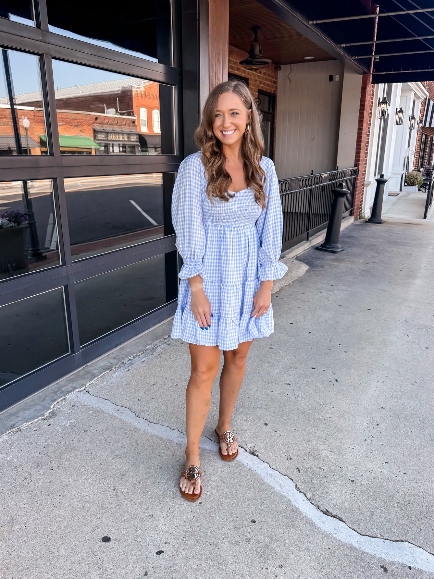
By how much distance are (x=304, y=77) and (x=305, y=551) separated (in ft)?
34.6

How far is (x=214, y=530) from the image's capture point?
1892 mm

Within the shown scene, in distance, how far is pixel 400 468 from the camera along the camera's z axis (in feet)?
7.61

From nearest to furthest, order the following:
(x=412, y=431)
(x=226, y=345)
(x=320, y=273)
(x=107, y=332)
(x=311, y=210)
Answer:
(x=226, y=345) → (x=412, y=431) → (x=107, y=332) → (x=320, y=273) → (x=311, y=210)

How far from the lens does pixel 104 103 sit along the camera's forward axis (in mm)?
4026

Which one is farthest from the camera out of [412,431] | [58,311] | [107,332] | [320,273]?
[320,273]

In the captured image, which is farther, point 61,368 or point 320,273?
point 320,273

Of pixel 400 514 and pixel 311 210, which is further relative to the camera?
pixel 311 210

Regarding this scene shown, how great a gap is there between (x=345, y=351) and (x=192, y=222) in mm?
2288

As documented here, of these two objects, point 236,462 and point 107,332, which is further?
point 107,332

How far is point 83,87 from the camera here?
3.66 metres

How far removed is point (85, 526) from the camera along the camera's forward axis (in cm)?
188

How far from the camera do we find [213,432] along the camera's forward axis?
257cm

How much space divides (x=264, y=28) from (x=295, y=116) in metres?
3.56

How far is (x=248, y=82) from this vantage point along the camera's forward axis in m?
9.38

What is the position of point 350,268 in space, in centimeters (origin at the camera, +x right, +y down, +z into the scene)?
(190, -30, 630)

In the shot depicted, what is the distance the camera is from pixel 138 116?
3.96 m

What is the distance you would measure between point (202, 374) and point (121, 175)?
6.65ft

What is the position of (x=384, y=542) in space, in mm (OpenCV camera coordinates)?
(718, 1086, 1875)

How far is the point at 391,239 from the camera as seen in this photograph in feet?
27.3

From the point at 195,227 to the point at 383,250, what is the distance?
6287mm

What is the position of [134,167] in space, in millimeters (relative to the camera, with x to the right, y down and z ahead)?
(-649, -956, 3452)

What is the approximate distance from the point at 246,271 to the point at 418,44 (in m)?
6.91
